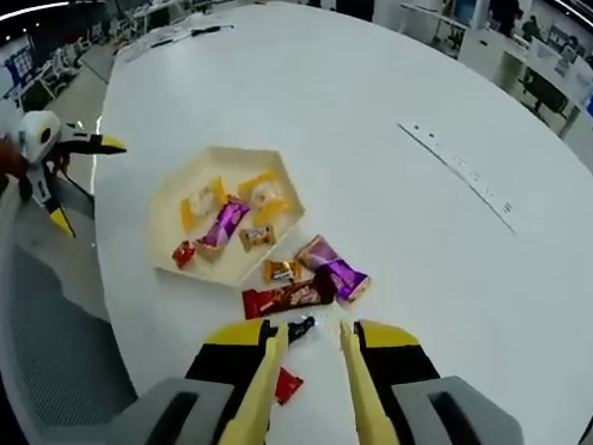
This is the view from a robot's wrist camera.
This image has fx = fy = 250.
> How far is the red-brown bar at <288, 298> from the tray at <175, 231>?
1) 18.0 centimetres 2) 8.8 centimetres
1)
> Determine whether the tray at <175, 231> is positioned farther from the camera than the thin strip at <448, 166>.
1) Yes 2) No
2)
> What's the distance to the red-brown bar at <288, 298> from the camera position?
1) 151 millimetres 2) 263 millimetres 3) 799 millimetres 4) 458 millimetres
2)
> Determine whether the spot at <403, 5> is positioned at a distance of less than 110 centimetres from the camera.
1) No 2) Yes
1)
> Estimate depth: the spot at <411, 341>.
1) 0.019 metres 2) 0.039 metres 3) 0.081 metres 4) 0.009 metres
3)
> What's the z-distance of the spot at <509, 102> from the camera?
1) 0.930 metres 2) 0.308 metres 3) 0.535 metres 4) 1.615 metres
3)
